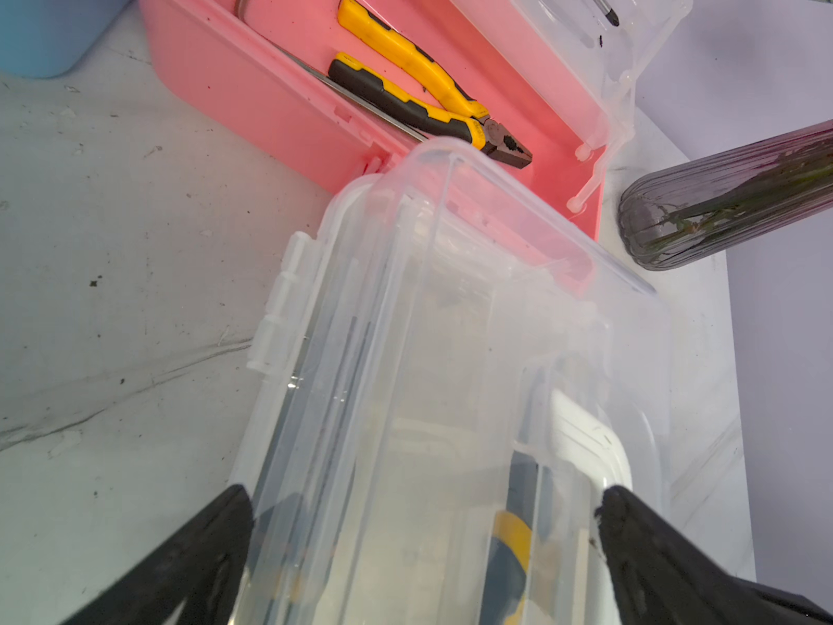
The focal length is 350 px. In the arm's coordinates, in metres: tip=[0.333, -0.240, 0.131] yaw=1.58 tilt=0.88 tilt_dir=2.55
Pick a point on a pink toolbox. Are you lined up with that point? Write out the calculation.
Pink toolbox: at (217, 61)
Going straight down, the gripper lands at: (311, 450)
Error right in the image ≈ -0.064 m
Error up in the image ≈ 0.152 m
Image right, in the arm's axes = (cos(yaw), sin(yaw)) = (cos(1.58), sin(1.58)) = (-0.009, 1.000)
Image up, in the arm's axes = (-sin(yaw), cos(yaw)) = (-1.000, -0.009)
Move = error right × image right + error up × image up = -0.064 × (-0.009, 1.000) + 0.152 × (-1.000, -0.009) = (-0.151, -0.065) m
New position = tip + move = (0.333, -0.240) + (-0.151, -0.065) = (0.182, -0.305) m
Distance to move = √((-0.151)² + (-0.065)²) = 0.164 m
Lined up (within 0.02 m)? 0.164 ≥ 0.02, so no
